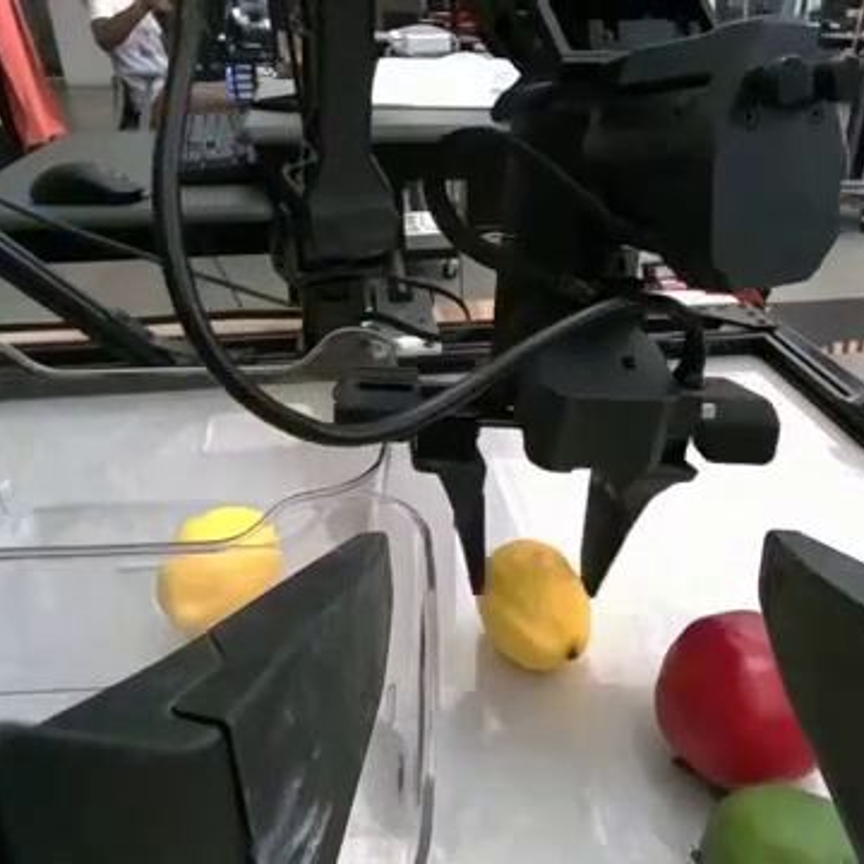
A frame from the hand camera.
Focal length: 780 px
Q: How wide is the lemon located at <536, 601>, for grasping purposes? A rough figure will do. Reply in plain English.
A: Something like 5 centimeters.
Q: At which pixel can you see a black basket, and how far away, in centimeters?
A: I can't spot any black basket.
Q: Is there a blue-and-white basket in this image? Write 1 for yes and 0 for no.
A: 0
